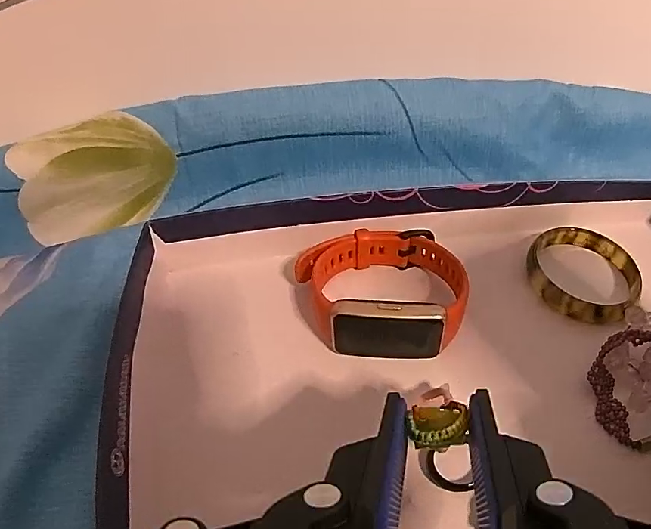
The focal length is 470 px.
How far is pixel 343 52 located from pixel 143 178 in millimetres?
147

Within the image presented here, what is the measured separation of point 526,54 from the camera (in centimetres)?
28.2

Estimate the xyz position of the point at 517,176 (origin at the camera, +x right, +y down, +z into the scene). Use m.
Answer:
(0.135, -0.065, 0.308)

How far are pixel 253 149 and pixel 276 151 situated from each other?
0.01 metres

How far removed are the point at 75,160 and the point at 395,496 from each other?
0.907 feet

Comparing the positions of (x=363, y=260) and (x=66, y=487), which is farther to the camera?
(x=363, y=260)

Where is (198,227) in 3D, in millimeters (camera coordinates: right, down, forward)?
(-60, -18, 213)

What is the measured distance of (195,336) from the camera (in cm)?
19.3

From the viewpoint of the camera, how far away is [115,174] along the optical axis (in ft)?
0.90

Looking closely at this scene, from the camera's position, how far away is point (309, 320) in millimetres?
197

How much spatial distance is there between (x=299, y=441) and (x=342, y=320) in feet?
0.15

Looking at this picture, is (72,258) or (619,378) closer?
(619,378)

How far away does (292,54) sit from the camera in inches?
10.61

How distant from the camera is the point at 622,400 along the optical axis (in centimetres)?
15.4

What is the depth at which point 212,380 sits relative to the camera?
0.581 feet

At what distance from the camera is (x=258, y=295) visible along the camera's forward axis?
8.19 inches

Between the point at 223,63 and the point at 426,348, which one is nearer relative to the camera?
the point at 426,348
